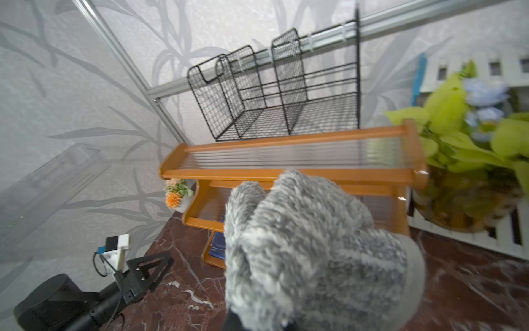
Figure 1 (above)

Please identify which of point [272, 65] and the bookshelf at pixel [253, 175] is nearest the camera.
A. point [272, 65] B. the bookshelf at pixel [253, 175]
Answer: B
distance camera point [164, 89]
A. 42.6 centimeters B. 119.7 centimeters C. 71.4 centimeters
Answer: C
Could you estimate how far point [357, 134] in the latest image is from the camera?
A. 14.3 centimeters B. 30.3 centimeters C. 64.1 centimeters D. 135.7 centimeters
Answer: B
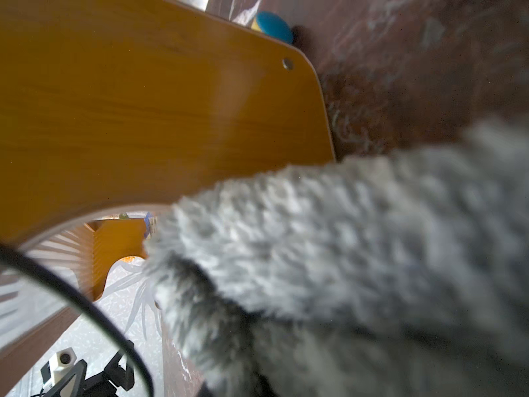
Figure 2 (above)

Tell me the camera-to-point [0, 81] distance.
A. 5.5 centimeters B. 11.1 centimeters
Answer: A
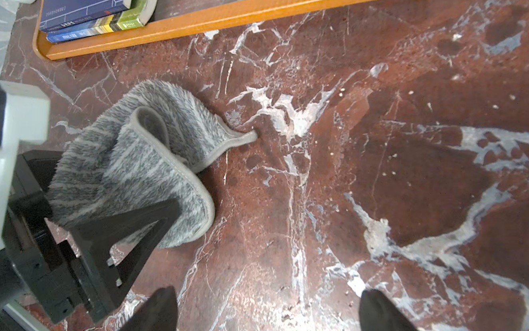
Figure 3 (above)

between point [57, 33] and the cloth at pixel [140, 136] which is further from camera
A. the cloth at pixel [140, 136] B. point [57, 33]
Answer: B
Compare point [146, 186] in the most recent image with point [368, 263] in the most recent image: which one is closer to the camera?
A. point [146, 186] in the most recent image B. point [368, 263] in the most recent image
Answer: B
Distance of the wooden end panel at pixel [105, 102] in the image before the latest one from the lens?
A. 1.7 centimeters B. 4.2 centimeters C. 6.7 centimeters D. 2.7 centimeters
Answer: C
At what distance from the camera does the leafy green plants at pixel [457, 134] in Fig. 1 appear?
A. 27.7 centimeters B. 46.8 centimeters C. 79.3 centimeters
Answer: A
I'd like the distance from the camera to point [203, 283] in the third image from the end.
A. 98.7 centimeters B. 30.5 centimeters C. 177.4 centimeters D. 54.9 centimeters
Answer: D
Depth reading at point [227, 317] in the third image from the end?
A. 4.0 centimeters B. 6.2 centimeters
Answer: B
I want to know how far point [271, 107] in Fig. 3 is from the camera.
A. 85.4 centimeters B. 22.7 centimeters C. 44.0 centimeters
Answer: B
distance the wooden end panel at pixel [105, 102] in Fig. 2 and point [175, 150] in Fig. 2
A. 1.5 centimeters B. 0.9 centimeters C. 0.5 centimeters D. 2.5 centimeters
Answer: D
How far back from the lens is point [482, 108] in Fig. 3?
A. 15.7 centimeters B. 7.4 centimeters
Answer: A
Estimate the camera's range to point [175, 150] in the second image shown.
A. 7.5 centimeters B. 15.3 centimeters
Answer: A
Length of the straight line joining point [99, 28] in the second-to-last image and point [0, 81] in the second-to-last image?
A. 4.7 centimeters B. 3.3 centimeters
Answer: B
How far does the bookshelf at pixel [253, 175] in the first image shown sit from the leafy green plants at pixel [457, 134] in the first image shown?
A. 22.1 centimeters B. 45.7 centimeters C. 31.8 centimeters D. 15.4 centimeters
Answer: C
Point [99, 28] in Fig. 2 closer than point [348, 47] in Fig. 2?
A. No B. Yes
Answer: B
